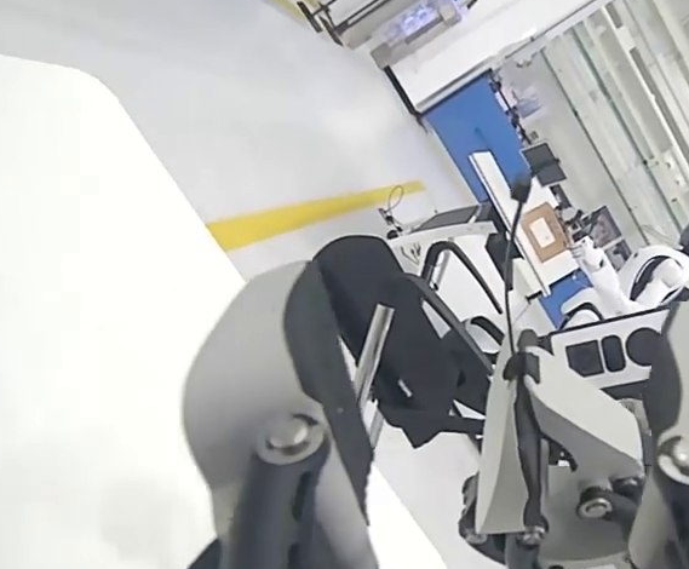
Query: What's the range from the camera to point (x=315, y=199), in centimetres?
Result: Roughly 281.8 cm
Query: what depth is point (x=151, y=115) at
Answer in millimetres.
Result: Roughly 2034 mm
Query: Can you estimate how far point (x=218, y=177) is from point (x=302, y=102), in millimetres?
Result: Roughly 1458 mm
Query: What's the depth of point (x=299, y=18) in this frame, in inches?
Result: Roughly 176.6 in
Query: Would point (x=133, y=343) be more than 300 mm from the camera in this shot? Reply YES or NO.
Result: YES
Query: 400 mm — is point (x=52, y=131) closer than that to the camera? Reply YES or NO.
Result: NO
